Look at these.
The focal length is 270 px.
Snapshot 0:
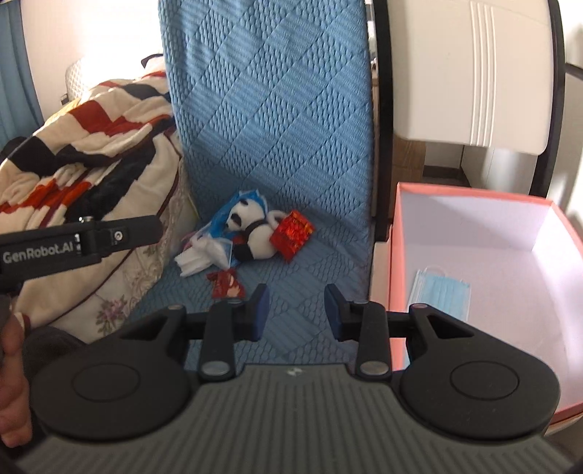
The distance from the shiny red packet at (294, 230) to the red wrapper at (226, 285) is 15 cm.
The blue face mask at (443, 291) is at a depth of 35 cm.
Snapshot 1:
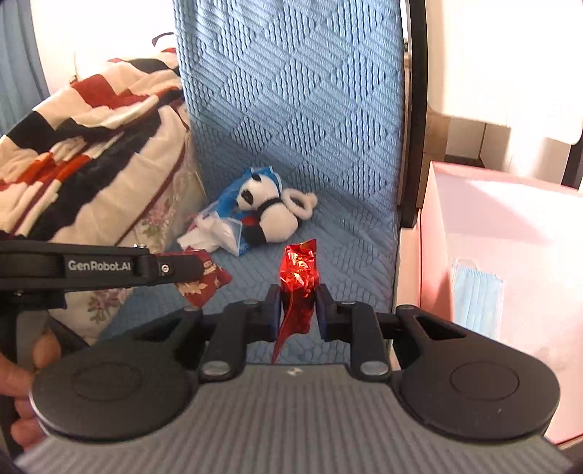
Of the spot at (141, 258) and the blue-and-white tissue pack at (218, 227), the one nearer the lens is the spot at (141, 258).
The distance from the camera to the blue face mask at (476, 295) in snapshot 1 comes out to 29 cm.
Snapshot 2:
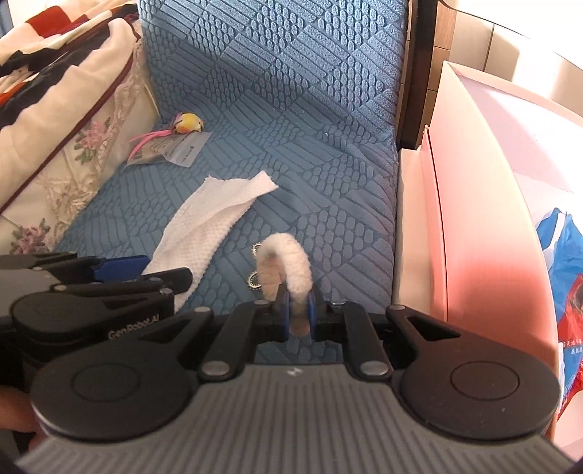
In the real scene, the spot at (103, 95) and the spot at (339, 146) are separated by 31 cm, point to point.
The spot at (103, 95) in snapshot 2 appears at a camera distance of 26 cm.
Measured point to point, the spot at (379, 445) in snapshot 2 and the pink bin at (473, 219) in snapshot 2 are 14 cm apart.
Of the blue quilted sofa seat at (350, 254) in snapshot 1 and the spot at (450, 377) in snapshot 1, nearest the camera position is the spot at (450, 377) in snapshot 1.
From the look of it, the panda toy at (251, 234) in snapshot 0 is 44 cm from the camera.
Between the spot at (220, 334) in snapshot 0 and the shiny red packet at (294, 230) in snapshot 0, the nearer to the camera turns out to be the spot at (220, 334) in snapshot 0.
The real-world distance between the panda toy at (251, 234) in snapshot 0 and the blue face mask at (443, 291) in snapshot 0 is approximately 32 cm.
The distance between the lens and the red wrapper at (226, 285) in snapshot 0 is 40 cm.
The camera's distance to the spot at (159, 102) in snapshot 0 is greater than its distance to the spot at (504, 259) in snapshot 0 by 24 cm.
